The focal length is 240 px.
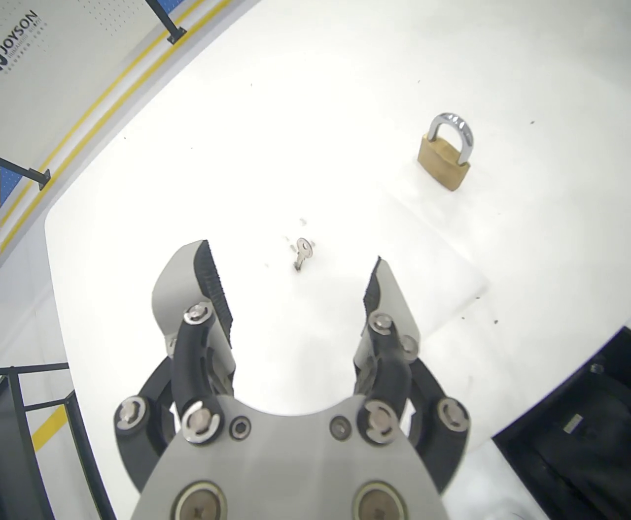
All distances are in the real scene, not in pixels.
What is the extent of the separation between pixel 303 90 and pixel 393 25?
0.133 m

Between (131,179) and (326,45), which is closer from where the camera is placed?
(326,45)

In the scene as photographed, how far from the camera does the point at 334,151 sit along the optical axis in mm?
242

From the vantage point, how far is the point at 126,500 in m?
0.223

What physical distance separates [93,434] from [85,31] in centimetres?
214.4

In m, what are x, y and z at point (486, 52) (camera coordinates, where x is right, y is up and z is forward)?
(0.193, 0.215, 0.218)

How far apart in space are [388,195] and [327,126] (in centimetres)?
10.9

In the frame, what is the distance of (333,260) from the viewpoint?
0.700 feet

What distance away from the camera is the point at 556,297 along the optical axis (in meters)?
0.159

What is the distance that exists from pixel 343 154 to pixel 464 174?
4.39 inches

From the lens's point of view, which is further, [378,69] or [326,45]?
[326,45]

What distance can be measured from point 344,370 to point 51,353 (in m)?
1.810

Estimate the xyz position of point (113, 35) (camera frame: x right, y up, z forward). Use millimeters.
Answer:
(-1176, 1444, 1324)

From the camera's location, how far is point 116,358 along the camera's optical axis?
0.879ft

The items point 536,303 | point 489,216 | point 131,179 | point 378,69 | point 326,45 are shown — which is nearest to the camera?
point 536,303

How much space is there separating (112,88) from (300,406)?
2334mm

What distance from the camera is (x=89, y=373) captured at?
277 mm

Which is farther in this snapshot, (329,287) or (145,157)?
(145,157)

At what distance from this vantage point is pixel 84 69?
4.483 feet

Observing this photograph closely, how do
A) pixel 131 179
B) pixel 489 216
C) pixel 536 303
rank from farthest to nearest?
1. pixel 131 179
2. pixel 489 216
3. pixel 536 303

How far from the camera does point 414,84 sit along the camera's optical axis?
0.234m

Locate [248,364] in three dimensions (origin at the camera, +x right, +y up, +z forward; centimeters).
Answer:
(-4.6, -9.3, 21.5)

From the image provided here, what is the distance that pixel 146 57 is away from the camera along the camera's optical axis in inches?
60.14
